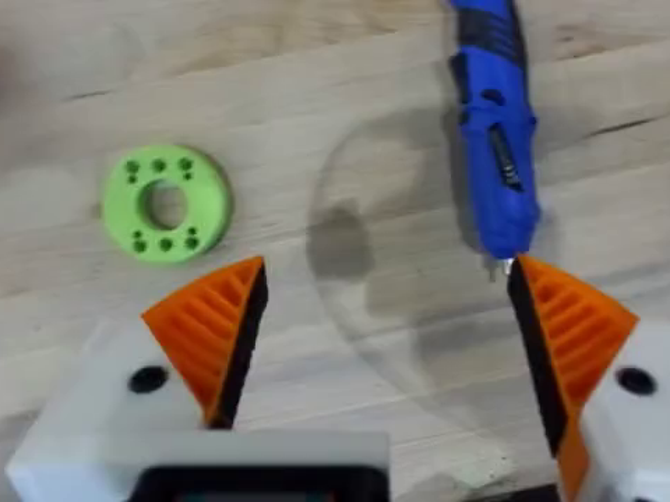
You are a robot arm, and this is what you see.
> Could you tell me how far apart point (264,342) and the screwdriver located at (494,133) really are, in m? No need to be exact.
0.24 metres
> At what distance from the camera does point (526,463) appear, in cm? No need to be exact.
41 centimetres
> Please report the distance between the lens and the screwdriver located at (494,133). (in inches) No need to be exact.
13 inches
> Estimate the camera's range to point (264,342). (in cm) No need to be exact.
41 centimetres
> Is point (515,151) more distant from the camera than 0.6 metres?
No
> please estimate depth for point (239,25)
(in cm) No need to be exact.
39 centimetres
